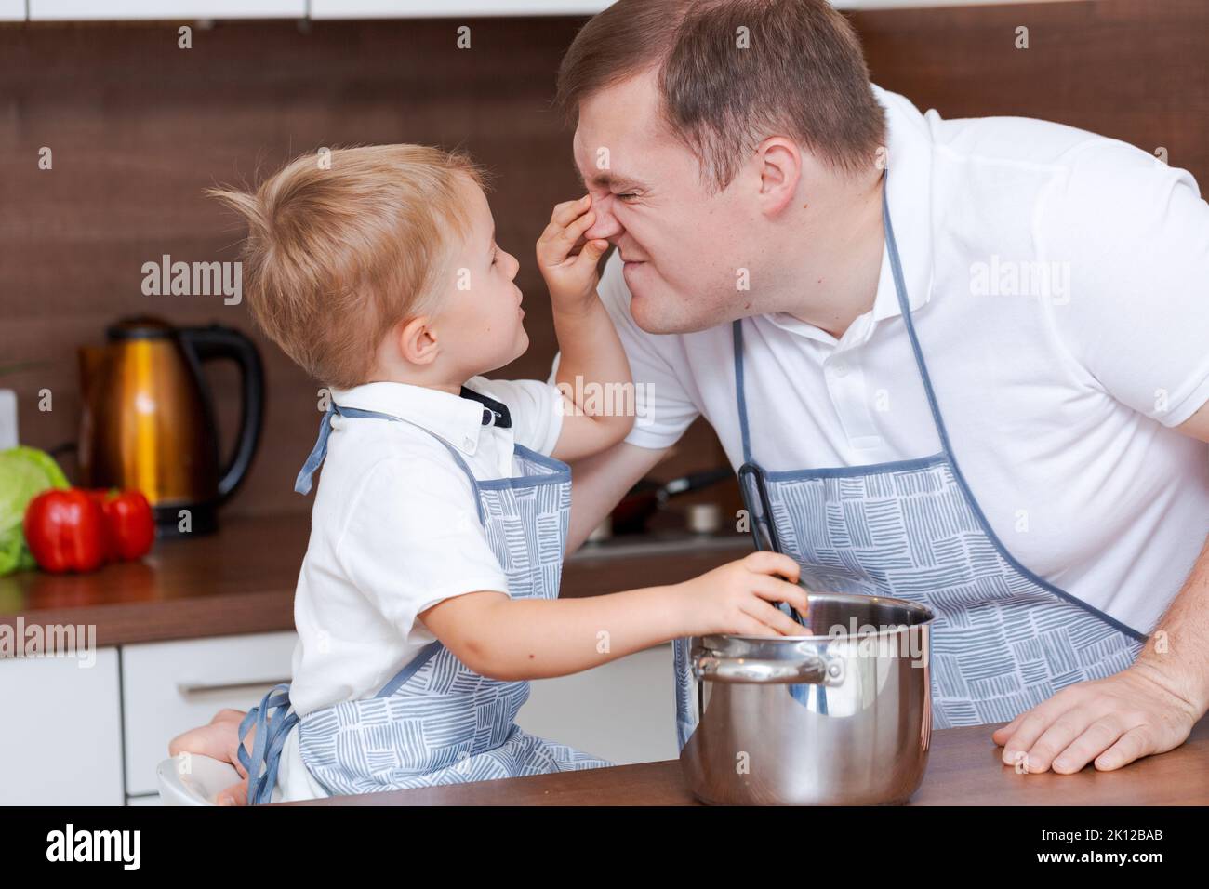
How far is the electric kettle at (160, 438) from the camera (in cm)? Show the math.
Edge pixels: (160, 318), (162, 535)
True span ≈ 31.1 cm
Span in pixels = √((162 − 160)² + (535 − 318)²) = 217 px
Focal length ≈ 1400 px
Distance from the camera = focal length × true span / span in pixels = 1400 × 31.1 / 217 = 200.6 cm
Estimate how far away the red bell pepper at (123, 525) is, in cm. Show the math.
Edge pixels: (124, 490), (125, 562)
True span ≈ 9.6 cm
Span in pixels = √((125 − 124)² + (562 − 490)²) = 72 px
Distance from the camera = focal length × true span / span in pixels = 1400 × 9.6 / 72 = 186.7 cm
